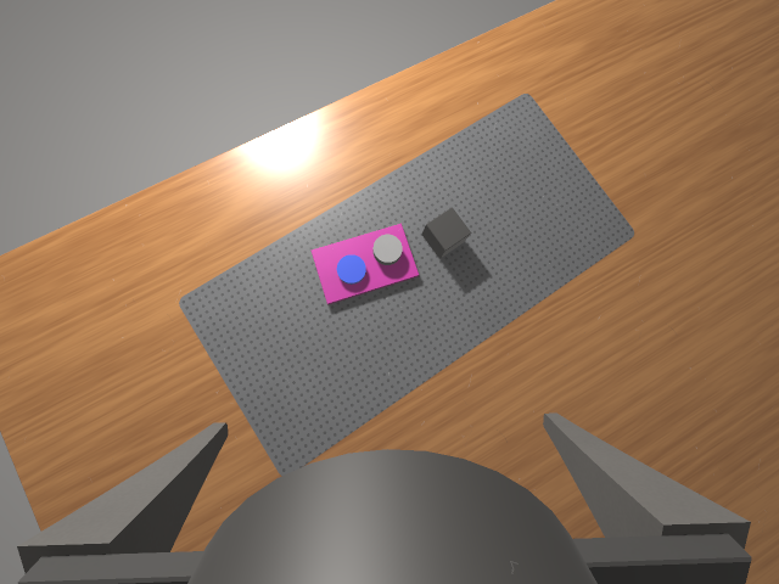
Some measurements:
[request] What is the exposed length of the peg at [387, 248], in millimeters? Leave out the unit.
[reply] 15
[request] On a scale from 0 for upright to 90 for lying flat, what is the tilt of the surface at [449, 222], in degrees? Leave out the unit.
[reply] 90
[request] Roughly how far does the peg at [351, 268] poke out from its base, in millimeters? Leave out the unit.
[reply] 9
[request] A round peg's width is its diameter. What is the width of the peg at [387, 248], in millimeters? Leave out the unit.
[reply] 34
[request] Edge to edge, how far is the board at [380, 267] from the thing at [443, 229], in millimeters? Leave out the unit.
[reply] 21
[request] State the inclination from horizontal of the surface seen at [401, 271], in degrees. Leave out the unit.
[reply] 1
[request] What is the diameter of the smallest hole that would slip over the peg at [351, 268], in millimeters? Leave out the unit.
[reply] 34
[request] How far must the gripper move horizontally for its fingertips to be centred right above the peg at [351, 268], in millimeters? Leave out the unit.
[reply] 127
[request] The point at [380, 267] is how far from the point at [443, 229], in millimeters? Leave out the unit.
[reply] 86
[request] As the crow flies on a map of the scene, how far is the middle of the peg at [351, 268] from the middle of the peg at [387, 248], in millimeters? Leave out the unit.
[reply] 48
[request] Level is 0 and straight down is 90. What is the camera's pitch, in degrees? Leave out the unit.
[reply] 80
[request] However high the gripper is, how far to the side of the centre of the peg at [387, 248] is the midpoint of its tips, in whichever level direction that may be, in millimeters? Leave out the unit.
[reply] 148
